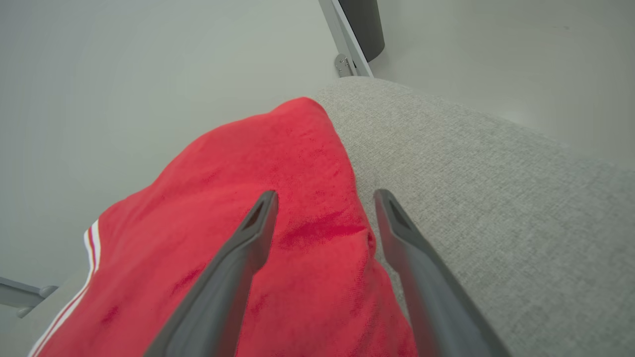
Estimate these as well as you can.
1. How far back from the lens is the spot at pixel <66, 237>? No need to be exact.
20 inches
2. depth of the spot at pixel <264, 100>
No need to be exact.
22 inches
3. Is the separation between the spot at pixel <73, 236> and the camera under 13 inches? True or false?
false
4. How far does the spot at pixel <66, 237> sit from the spot at pixel <264, 100>? No need to be exact.
21 inches
